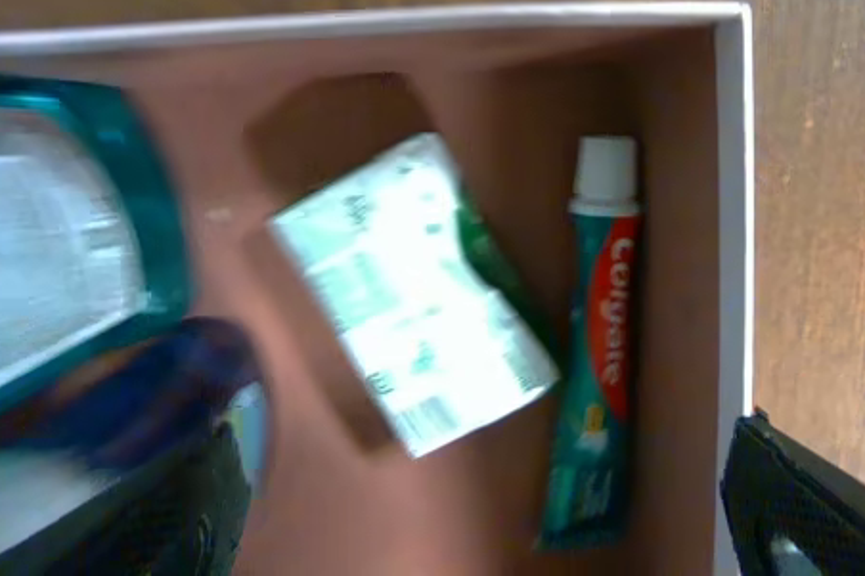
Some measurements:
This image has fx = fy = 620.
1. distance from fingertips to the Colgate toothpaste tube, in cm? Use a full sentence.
The Colgate toothpaste tube is located 10.4 cm from the end effector's fingertips.
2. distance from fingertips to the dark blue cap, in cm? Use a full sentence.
The dark blue cap is located 11.3 cm from the end effector's fingertips.
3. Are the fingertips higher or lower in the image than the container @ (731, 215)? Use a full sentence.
In the image, the fingertips appear lower than the container @ (731, 215).
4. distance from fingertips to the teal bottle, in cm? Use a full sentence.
The teal bottle is located 10.8 cm from the end effector's fingertips.
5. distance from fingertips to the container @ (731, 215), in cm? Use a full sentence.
The container is located 6.7 cm from the end effector's fingertips.
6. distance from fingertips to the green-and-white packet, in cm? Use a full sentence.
The green-and-white packet is located 8.4 cm from the end effector's fingertips.
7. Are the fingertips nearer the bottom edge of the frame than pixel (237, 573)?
No.
